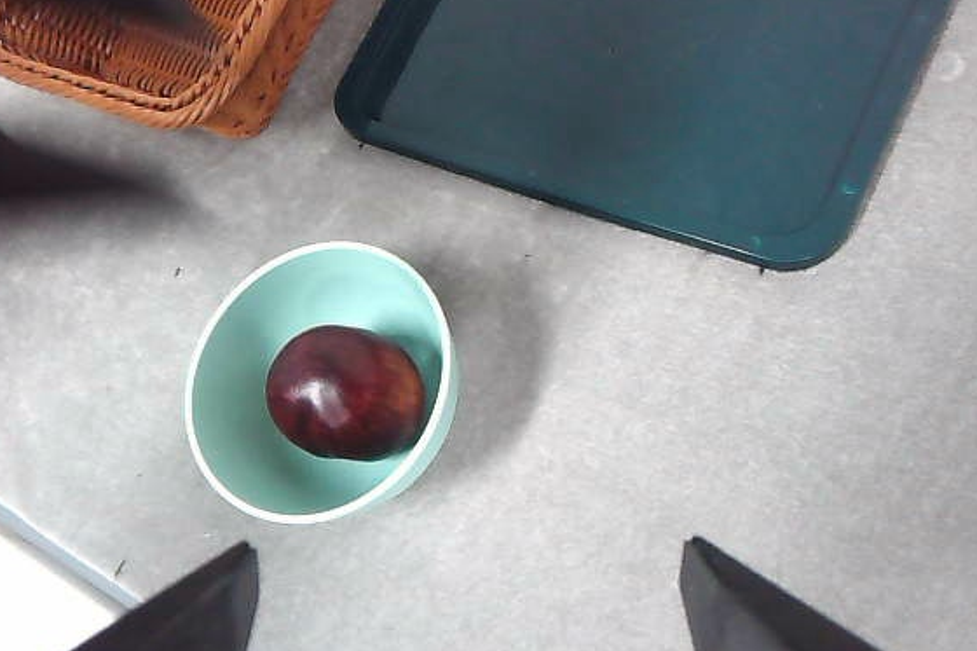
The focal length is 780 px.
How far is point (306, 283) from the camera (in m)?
0.353
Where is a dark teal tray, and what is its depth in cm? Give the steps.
Position in the image: (648, 91)
Edges: (337, 115), (902, 115)
Size in pixels = 902 − 337 = 565 px
Physical size ≈ 27.0 cm
Distance = focal length × physical size ÷ size in pixels = 780 × 27.0 ÷ 565 = 37.3 cm
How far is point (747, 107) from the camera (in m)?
0.355
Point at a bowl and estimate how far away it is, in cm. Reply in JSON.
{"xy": [238, 433], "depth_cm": 34.8}
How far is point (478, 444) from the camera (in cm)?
35.1
